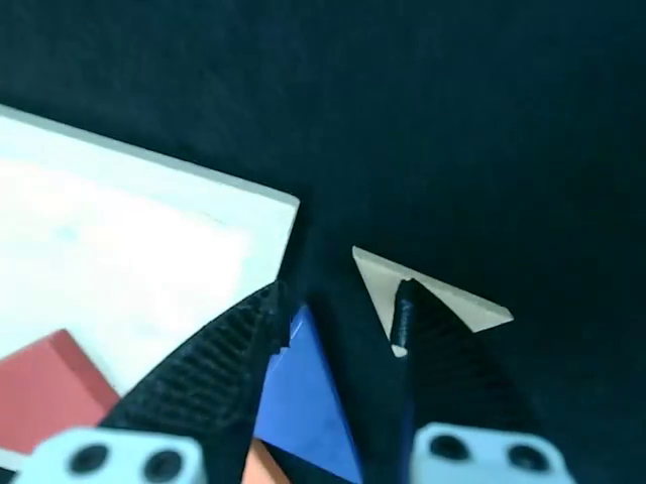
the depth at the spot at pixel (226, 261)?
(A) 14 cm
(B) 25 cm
(A) 14 cm

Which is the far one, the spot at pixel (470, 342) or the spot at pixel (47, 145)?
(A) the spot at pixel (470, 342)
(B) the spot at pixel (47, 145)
(B) the spot at pixel (47, 145)

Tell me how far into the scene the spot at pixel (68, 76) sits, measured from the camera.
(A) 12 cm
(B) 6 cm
(A) 12 cm

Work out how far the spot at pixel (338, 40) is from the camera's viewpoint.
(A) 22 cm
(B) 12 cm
(B) 12 cm

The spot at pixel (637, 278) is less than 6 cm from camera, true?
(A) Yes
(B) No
(B) No

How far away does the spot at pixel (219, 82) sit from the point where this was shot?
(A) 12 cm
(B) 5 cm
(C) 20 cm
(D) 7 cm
(A) 12 cm

